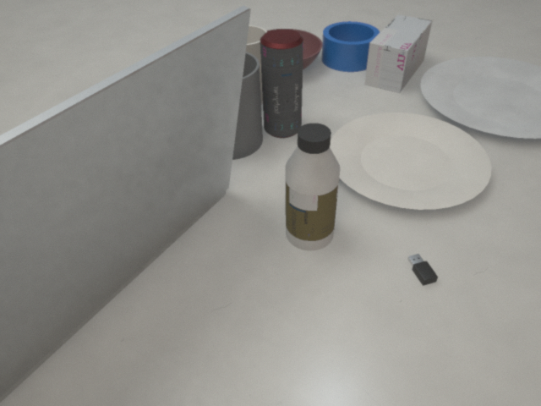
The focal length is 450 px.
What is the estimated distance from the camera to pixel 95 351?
39.2cm

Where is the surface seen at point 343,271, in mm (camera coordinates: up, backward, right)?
(-68, -448, 73)

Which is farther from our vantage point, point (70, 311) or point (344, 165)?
point (344, 165)

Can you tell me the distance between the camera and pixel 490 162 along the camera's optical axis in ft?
1.858

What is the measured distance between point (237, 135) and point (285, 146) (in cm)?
7.5

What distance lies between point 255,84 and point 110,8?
0.648 m

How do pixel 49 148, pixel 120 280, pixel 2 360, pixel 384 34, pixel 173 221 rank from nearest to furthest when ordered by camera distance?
pixel 49 148 → pixel 2 360 → pixel 120 280 → pixel 173 221 → pixel 384 34

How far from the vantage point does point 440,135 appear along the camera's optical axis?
1.951ft

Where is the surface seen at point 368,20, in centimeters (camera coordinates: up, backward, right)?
(37.0, -91.0, 20.0)

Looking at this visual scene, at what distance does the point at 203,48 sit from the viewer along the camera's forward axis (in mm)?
338

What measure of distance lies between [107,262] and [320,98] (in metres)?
0.432

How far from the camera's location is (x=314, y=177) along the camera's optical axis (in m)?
0.404

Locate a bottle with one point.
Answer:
(311, 189)

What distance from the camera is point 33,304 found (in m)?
0.328

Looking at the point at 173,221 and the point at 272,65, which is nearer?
the point at 173,221

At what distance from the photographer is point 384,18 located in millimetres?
917

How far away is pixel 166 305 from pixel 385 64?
0.484 m

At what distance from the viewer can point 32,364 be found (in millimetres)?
371
